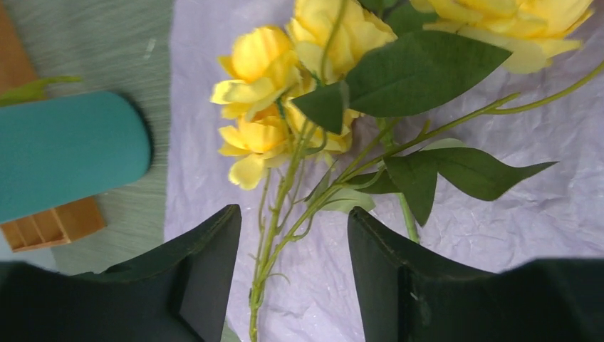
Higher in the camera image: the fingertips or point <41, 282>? The fingertips.
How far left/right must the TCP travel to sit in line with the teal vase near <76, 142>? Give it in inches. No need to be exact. Left: 7 inches.
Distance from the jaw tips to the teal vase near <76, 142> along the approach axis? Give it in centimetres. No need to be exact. 10 centimetres.
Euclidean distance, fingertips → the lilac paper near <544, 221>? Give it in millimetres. 132 millimetres.
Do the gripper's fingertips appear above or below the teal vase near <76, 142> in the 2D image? Below.
